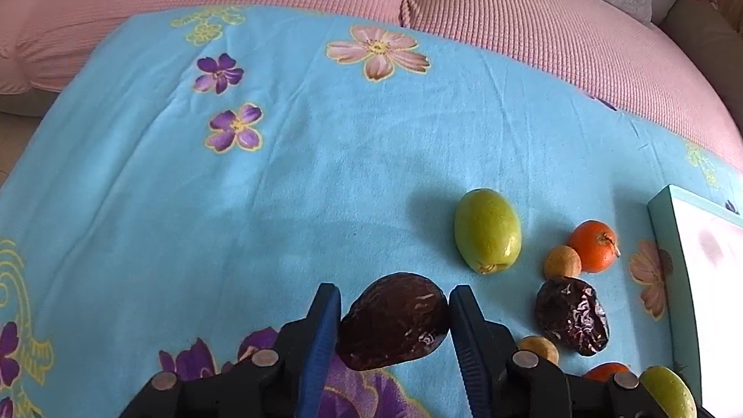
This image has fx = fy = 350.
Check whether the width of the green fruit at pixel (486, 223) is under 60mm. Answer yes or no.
yes
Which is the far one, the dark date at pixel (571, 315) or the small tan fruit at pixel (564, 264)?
the small tan fruit
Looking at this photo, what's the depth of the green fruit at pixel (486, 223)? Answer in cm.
18.5cm
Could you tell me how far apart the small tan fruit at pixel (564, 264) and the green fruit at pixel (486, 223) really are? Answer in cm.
6.1cm
